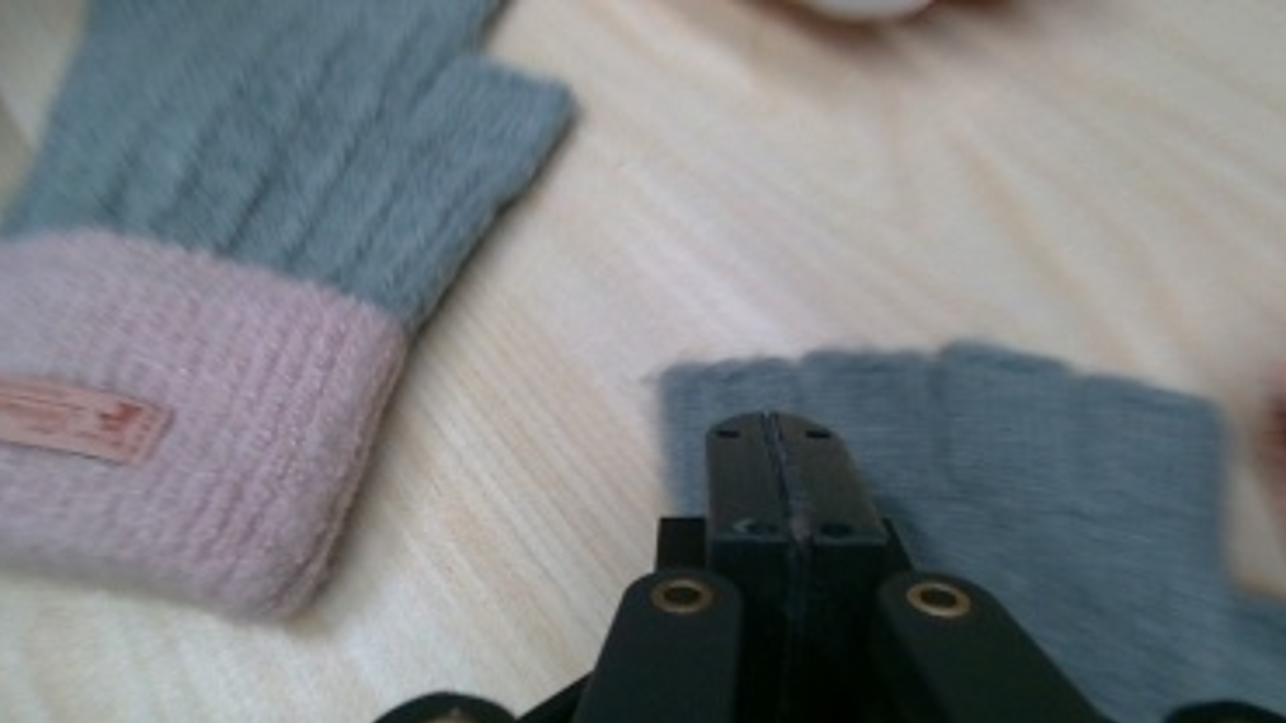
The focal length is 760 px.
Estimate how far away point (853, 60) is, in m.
0.165
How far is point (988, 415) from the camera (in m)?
0.112
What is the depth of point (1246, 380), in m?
0.137
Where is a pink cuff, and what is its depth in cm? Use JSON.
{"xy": [196, 516], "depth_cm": 11.1}
